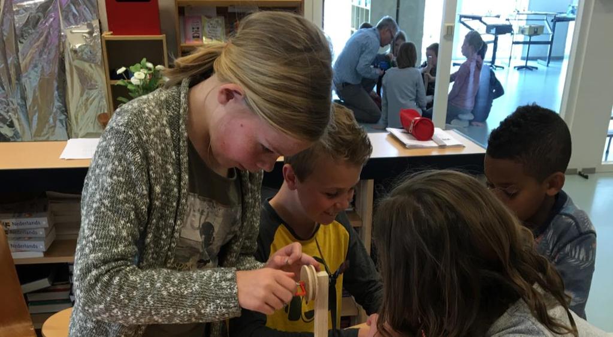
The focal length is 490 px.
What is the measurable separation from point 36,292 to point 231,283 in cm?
151

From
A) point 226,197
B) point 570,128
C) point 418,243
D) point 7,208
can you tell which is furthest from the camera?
point 570,128

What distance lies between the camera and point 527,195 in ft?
3.70

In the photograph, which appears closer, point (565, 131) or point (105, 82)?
point (565, 131)

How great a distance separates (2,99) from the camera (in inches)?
124

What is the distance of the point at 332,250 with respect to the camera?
49.2 inches

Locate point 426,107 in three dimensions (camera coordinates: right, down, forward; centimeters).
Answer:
(99, -50, 403)

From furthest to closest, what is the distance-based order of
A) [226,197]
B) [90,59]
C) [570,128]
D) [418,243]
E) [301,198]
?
[570,128], [90,59], [301,198], [226,197], [418,243]

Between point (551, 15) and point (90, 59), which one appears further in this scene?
point (551, 15)

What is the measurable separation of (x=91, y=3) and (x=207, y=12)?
0.73m

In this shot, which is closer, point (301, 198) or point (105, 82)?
point (301, 198)

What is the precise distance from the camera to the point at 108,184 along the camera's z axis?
689 mm

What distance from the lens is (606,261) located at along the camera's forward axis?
8.75 feet

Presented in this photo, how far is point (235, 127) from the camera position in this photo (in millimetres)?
778

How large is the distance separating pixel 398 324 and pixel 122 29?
285cm

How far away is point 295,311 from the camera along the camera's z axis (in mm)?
1150

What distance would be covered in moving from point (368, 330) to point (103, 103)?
2.76m

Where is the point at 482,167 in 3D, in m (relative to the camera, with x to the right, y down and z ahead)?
(0.65, -0.01, 1.79)

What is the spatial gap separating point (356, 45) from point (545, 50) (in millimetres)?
1654

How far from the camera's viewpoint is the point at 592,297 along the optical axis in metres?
2.36

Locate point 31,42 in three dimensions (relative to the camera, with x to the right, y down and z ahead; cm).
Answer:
(-174, -80, 309)

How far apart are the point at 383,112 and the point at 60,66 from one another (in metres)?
2.42

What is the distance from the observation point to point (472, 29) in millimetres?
3828
